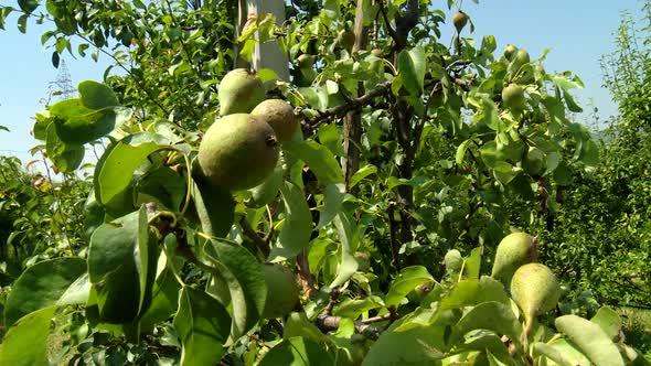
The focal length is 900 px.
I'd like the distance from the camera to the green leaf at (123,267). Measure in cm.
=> 57.8
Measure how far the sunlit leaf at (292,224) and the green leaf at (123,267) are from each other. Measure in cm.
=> 19.8
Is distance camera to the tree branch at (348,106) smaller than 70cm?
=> no
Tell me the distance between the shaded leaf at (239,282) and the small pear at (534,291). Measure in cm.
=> 22.1
